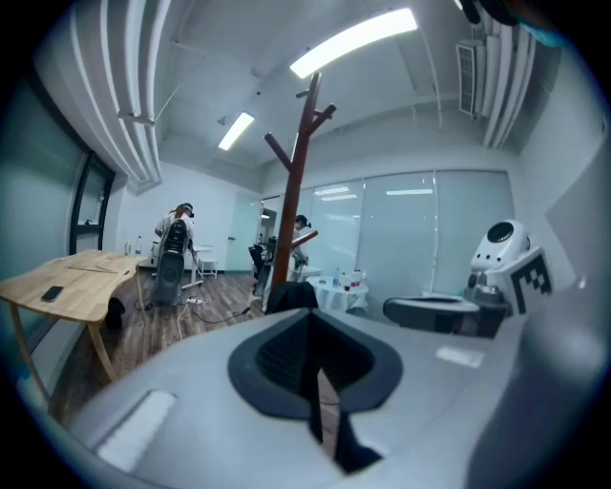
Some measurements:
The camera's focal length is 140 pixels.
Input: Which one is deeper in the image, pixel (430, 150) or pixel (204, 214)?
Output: pixel (204, 214)
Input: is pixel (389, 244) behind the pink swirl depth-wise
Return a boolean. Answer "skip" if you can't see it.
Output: skip
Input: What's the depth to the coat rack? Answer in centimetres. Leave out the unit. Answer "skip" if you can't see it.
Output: 31
